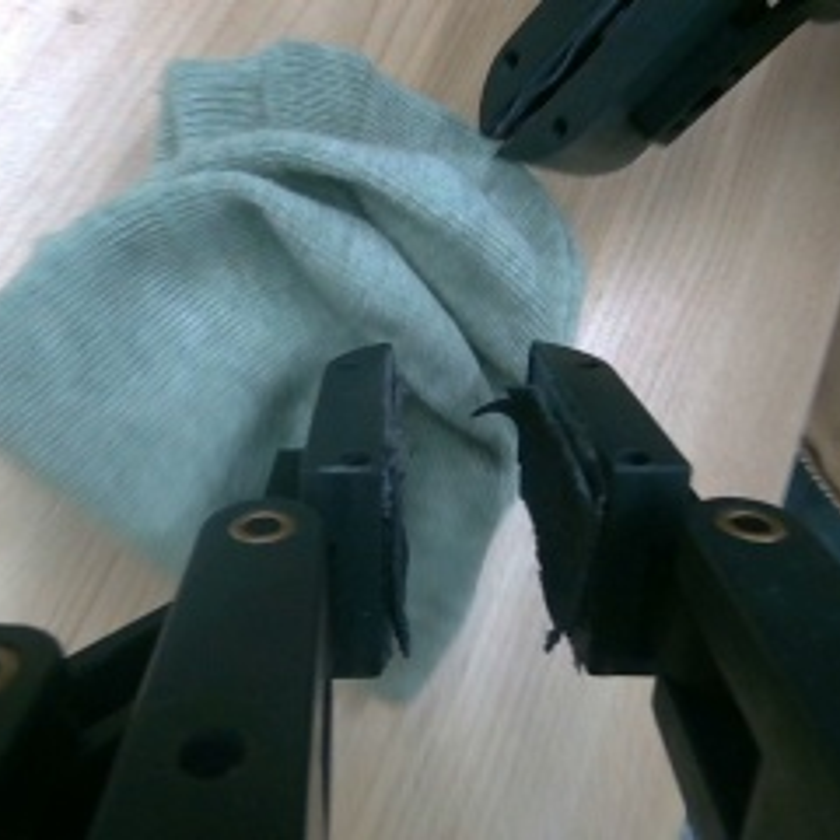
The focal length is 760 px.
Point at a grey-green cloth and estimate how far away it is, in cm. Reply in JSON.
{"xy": [327, 229], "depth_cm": 9.3}
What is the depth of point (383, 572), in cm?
7.4
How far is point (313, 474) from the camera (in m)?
0.071
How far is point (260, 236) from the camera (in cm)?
9.6
